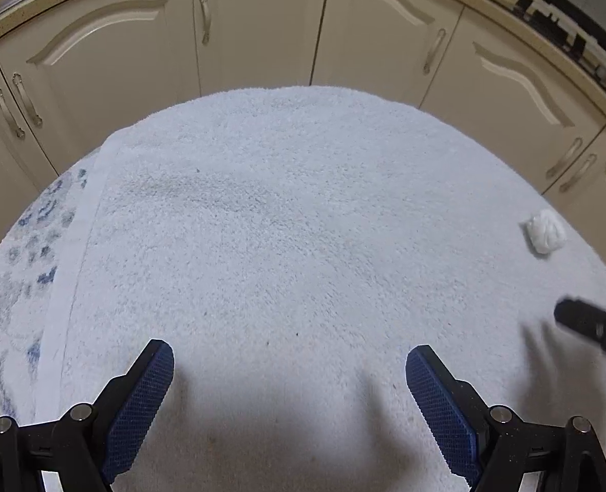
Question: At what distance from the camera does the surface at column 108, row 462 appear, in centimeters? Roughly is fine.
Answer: About 5 centimeters

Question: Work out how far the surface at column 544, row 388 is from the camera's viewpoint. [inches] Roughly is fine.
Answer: About 7 inches

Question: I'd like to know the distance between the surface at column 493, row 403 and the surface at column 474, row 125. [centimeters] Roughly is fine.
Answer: About 71 centimeters

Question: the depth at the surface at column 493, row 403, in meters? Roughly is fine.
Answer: About 0.16 meters

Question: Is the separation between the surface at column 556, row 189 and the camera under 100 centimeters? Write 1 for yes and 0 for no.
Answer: 1

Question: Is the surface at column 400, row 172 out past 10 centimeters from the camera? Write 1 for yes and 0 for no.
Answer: 1

